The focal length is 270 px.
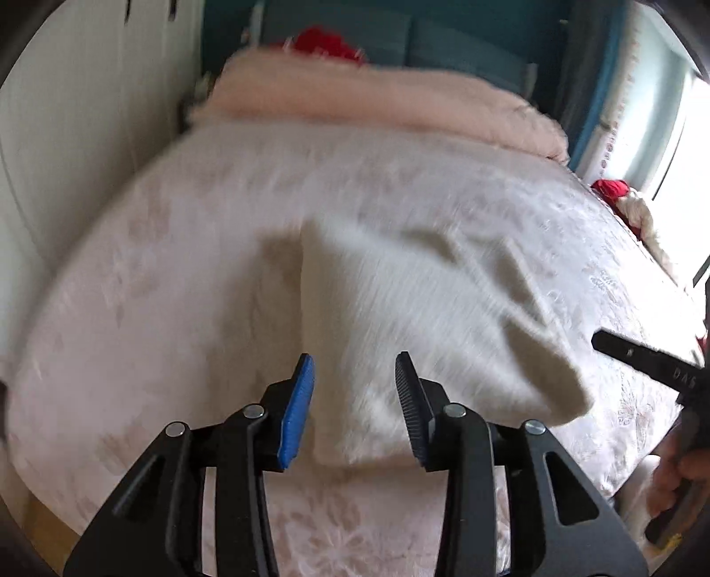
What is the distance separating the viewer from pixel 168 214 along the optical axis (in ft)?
1.08

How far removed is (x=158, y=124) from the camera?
1.02 metres

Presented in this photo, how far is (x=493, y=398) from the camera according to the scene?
16.1 cm

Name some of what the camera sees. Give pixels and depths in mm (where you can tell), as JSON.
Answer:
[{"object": "peach duvet", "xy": [377, 102], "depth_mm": 731}, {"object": "window", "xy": [684, 132]}, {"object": "pink floral bedspread", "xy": [177, 248], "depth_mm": 287}, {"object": "cream knitted garment", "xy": [399, 310], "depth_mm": 191}]

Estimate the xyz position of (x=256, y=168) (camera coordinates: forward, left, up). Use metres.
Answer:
(0.447, 0.180, 0.221)

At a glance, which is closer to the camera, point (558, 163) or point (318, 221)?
point (318, 221)

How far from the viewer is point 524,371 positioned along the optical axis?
0.18 meters

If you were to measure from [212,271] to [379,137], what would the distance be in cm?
59.2

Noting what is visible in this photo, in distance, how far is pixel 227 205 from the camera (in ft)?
1.17

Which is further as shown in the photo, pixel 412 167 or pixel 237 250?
pixel 412 167

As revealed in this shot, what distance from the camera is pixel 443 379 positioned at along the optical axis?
6.43 inches

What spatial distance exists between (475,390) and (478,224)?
345 millimetres

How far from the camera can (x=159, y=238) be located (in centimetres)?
29.3

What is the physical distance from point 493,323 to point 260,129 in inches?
27.97

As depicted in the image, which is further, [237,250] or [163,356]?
[237,250]

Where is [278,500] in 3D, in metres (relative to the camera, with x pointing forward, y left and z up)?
(0.144, 0.053, -0.149)

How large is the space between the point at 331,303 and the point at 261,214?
0.738 feet

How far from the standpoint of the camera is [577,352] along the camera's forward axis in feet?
0.89
